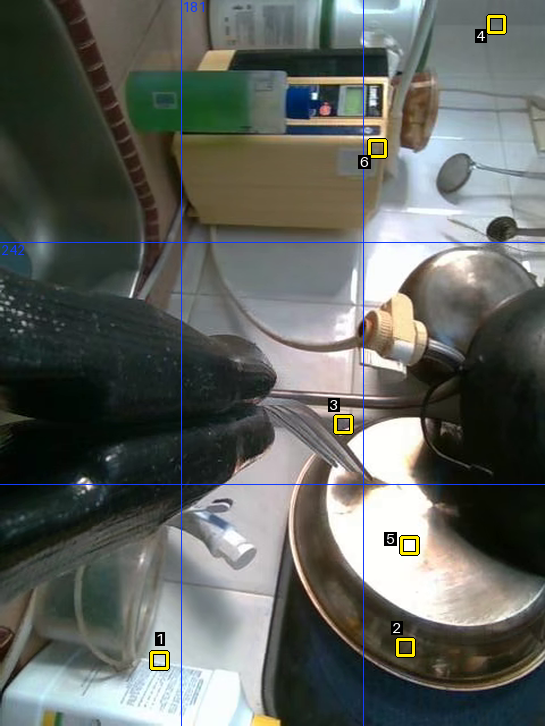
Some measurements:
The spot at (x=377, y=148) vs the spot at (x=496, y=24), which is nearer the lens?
spot at (x=377, y=148)

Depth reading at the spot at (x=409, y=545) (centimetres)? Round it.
42

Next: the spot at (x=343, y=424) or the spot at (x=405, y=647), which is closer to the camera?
spot at (x=405, y=647)

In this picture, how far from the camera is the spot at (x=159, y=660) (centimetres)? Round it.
46

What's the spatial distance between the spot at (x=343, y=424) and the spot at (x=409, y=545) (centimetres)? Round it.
18

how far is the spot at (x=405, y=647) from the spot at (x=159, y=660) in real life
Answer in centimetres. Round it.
25

